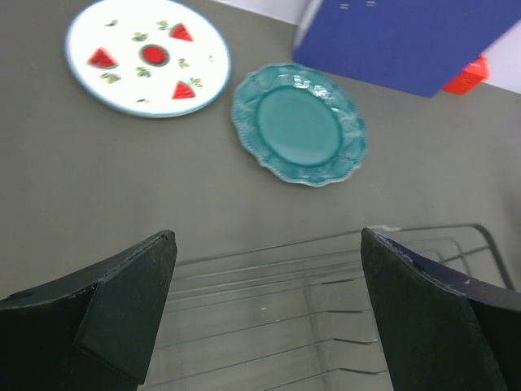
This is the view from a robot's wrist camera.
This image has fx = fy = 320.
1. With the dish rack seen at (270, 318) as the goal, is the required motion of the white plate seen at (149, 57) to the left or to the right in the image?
right
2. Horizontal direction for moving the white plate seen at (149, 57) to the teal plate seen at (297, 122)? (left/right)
right
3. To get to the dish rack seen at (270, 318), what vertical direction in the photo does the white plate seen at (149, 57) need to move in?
down
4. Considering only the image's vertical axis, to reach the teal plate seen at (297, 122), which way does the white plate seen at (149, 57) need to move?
down
